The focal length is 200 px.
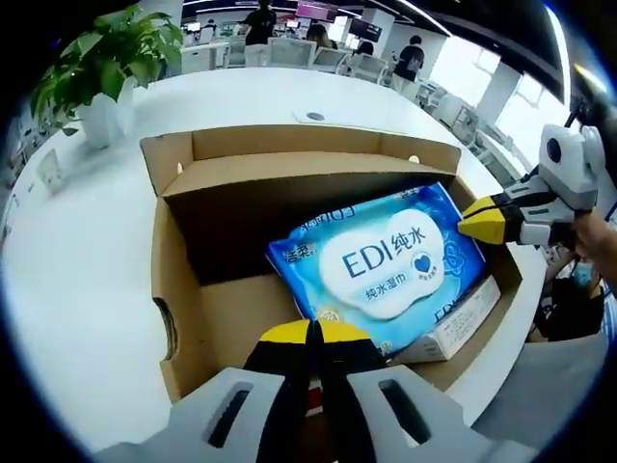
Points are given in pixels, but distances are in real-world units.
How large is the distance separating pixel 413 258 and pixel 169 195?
17.4 centimetres

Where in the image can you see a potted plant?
(96,72)

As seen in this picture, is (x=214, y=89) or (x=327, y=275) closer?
(x=327, y=275)

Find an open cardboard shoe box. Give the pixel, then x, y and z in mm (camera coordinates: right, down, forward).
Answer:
(198,323), at (-80, 64, 111)

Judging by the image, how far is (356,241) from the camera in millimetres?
148

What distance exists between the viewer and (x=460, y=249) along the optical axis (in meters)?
0.149

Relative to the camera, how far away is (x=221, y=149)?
0.223 m

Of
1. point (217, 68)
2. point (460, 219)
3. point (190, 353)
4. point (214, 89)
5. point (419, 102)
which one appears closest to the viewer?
point (190, 353)

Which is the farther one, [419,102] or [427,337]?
[419,102]

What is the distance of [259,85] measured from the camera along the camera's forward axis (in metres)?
0.481

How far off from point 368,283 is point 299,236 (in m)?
0.058

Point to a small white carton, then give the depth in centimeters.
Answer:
[453, 323], 11.5 centimeters

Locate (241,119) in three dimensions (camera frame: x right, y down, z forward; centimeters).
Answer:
(-14.2, -21.1, 33.3)

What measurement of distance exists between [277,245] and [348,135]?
0.740 feet

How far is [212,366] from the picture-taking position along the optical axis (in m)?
0.104

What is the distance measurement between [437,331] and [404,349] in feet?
0.093

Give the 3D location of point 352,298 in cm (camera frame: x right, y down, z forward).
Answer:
(2.4, 4.6, 12.8)

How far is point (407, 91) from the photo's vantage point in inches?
110.06

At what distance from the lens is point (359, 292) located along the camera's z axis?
0.129 m

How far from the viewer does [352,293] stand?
0.129m
